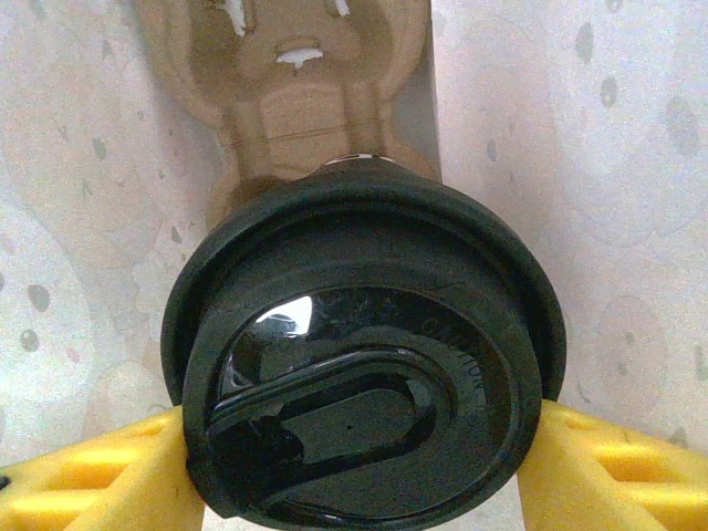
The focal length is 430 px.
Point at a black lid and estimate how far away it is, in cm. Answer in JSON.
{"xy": [362, 329], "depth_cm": 7.5}
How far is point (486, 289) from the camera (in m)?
0.07
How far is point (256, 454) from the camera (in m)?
0.08
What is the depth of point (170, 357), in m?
0.09
